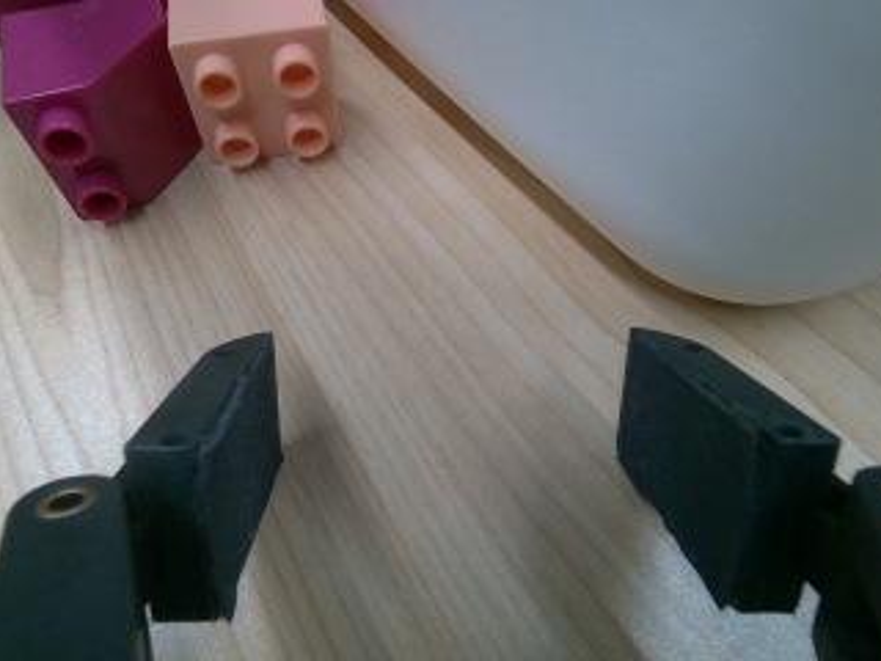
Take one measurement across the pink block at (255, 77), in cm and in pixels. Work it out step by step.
Real span ~ 3.1 cm
Endpoints: (182, 86), (333, 68)
Span in the image = sqrt((333 - 182)**2 + (86 - 68)**2) = 152 px
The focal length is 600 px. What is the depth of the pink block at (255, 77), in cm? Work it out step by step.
Distance = focal length * real span / span in the image = 600 * 3.1 / 152 = 12.2 cm
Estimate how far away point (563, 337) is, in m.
0.12
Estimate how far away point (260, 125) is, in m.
0.14
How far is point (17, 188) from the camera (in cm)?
14.0
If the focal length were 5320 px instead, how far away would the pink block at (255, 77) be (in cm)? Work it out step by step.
Distance = focal length * real span / span in the image = 5320 * 3.1 / 152 = 108.5 cm
